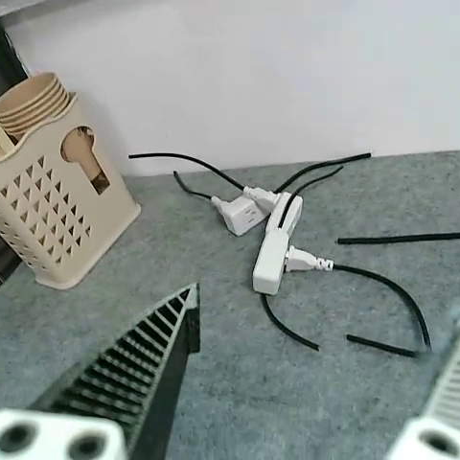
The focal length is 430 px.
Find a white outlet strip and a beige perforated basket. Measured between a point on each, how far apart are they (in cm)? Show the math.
White outlet strip: pixel (276, 243), depth ≈ 35.8 cm
Beige perforated basket: pixel (37, 201), depth ≈ 41.5 cm
Difference across the image ≈ 22.4 cm
Depth difference = 41.5 - 35.8 = 5.7 cm
Distance = sqrt(difference across the image^2 + depth difference^2) = sqrt(22.4^2 + 5.7^2) = 23.1 cm
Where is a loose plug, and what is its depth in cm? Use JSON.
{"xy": [239, 214], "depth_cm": 42.5}
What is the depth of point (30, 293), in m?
0.475
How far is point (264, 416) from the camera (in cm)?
28.7
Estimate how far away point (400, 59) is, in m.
0.396
